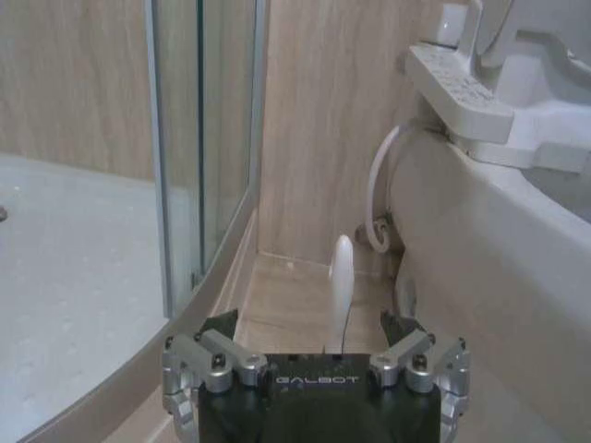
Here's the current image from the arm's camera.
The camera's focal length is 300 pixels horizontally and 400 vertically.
What's the straight distance from the spot at (527, 166) over to the brush handle at (342, 277) in millimetres? -> 376 mm
What's the straight distance from the spot at (511, 178) over to the spot at (107, 345) in millimetres? -> 627 mm
What's the straight distance from the spot at (371, 101) over to the spot at (487, 36) in millimetres? -> 356 mm
What's the straight distance from the spot at (102, 258) over to the spot at (63, 402) in millimetres? -> 301 mm
Which one's further back, the spot at (102, 258) or the brush handle at (342, 277)? -> the spot at (102, 258)
Of the spot at (527, 166) and the spot at (371, 101), which sits deeper in the scene? -> the spot at (371, 101)
If I'm looking through this camera, how far away is the spot at (63, 402) in millimetres? -> 395 mm
Distance of the spot at (487, 36) from the lens in millimetres? -> 463 mm
